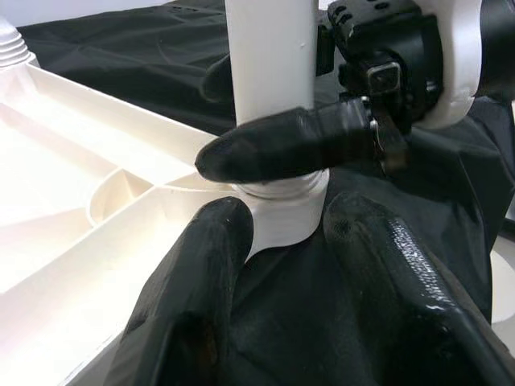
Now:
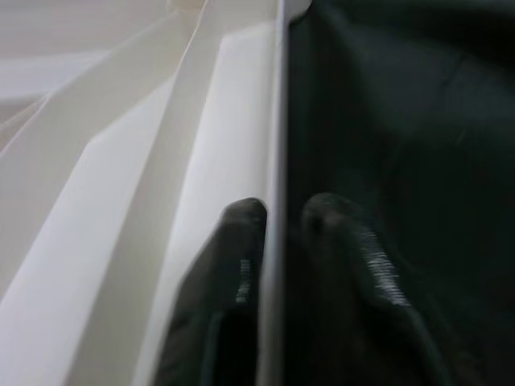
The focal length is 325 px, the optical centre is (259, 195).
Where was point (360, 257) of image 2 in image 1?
on the gripper
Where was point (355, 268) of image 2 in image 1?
on the gripper
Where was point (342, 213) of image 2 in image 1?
on the gripper
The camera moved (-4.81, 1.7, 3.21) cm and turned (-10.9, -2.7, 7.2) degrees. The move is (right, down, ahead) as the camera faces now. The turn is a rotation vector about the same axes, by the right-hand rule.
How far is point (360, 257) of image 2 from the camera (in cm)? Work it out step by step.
In image 1: it moves with the camera, so can't triangulate
Depth by eye ≈ 6.4 cm
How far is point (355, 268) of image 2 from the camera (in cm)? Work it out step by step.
In image 1: it moves with the camera, so can't triangulate
Depth by eye ≈ 6.3 cm
